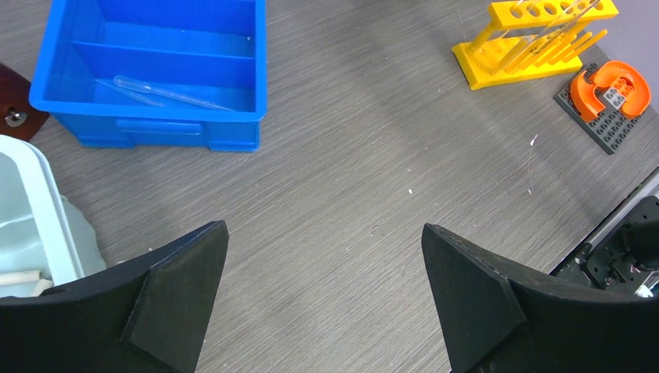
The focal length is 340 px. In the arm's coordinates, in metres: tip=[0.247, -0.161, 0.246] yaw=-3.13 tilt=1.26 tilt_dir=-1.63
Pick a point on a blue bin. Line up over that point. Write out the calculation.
Blue bin: at (172, 58)
Going straight down, the gripper lands at: (280, 283)
Offset right in the image: about -0.132 m
Offset up in the image: about 0.225 m
Image right, in the arm's axes = (cos(yaw), sin(yaw)) = (cos(-3.13), sin(-3.13)) = (-1.000, -0.012)
Image up, in the arm's axes = (-sin(yaw), cos(yaw)) = (0.012, -1.000)
Move = offset right * image right + offset up * image up = -0.132 * (-1.000, -0.012) + 0.225 * (0.012, -1.000) = (0.135, -0.223) m
Goal = tip + move = (0.247, -0.161) + (0.135, -0.223) = (0.382, -0.384) m
Distance to move = sqrt(0.135^2 + (-0.223)^2) = 0.261 m
Lined up already (within 0.02 m)? 0.261 >= 0.02, so no
